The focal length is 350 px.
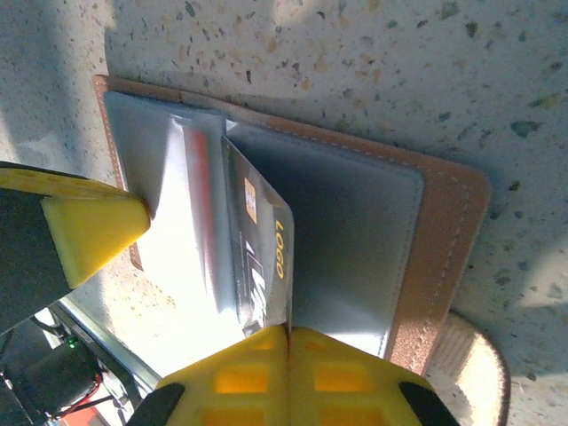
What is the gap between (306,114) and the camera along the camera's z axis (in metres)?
0.095

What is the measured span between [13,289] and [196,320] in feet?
0.309

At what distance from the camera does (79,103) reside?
18.1 centimetres

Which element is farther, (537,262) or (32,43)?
(32,43)

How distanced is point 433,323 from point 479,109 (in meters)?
0.054

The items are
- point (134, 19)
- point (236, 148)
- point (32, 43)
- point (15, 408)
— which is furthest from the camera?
point (15, 408)

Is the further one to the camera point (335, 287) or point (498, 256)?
point (335, 287)

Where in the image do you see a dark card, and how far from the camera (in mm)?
(262, 257), 105 mm

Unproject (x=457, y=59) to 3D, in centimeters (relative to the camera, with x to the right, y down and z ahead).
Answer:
(3.4, -3.1, 6.8)

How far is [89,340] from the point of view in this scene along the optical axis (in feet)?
1.318

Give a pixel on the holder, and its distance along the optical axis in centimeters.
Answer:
(444,231), 7.9 centimeters

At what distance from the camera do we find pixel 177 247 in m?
0.147

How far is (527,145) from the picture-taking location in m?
0.066

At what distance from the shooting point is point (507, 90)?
0.065 metres

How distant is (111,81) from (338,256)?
12.5 centimetres

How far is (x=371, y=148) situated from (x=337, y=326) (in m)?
0.060

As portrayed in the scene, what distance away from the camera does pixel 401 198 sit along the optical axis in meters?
0.081

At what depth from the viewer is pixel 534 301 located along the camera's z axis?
0.077 m

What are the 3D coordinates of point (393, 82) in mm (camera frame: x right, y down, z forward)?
(24, -30, 77)
